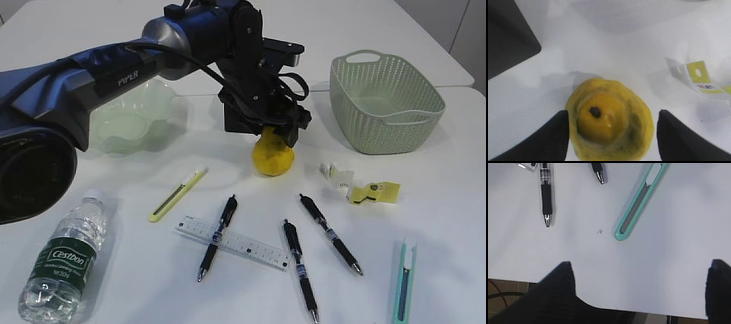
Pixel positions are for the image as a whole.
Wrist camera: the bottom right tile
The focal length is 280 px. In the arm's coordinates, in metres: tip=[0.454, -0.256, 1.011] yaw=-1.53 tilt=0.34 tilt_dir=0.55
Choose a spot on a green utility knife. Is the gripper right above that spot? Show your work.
Green utility knife: pixel (644, 192)
Where the gripper would land: (667, 207)
Gap right in the image: about -0.026 m
Gap up in the image: about 0.019 m
Image right, in the arm's axes = (cos(yaw), sin(yaw)) = (cos(-1.53), sin(-1.53)) = (0.041, -0.999)
Image up, in the arm's axes = (-sin(yaw), cos(yaw)) = (0.999, 0.041)
Move = gap right * image right + gap up * image up = -0.026 * (0.041, -0.999) + 0.019 * (0.999, 0.041) = (0.018, 0.027) m
Goal = tip + move = (0.454, -0.256) + (0.018, 0.027) = (0.472, -0.229) m
Length of the move = sqrt(0.018^2 + 0.027^2) = 0.032 m
Lined up (within 0.02 m)? 0.032 >= 0.02, so no
